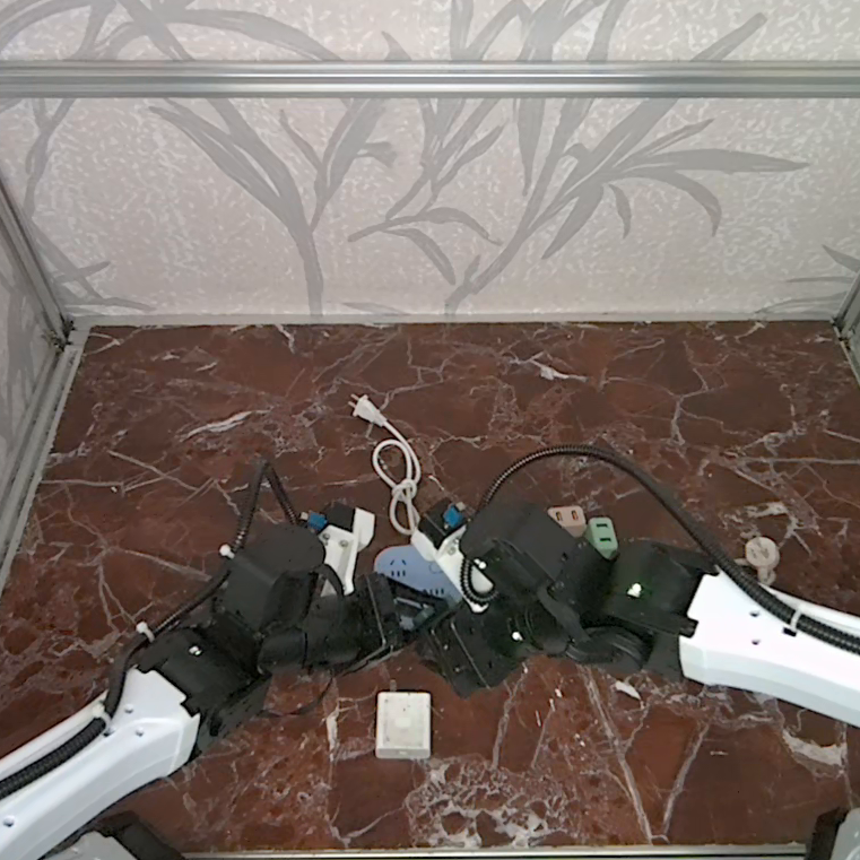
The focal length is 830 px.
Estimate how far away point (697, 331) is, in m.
1.238
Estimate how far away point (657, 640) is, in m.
0.531
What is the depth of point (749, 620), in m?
0.508
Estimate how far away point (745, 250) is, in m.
1.202
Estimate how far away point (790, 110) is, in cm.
102.8
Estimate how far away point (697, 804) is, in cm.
82.1
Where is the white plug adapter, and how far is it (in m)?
(405, 718), 0.839 m
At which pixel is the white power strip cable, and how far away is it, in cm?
(397, 461), 107.8 cm
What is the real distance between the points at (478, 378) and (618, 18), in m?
0.487
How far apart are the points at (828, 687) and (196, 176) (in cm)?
92.8
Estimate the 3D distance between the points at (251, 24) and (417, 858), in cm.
89.3
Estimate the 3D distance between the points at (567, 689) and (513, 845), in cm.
16.6
